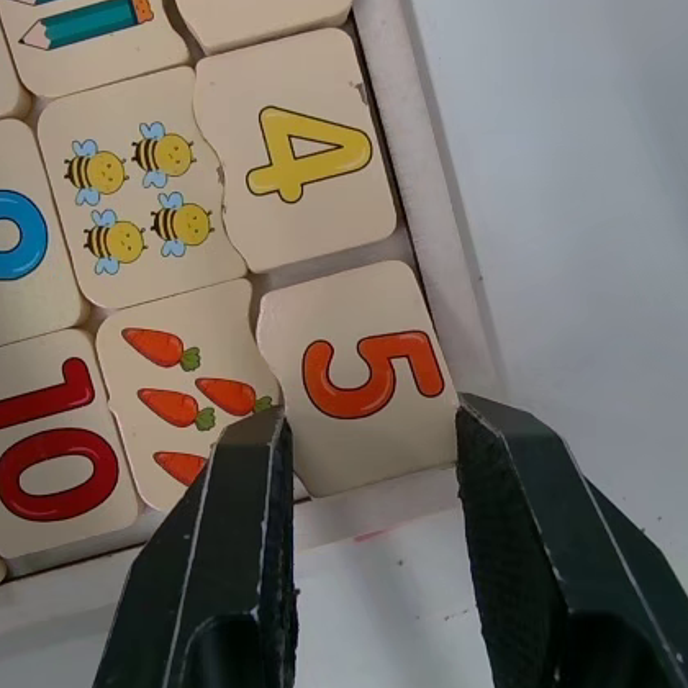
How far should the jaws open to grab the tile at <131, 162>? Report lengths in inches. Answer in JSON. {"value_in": 1}
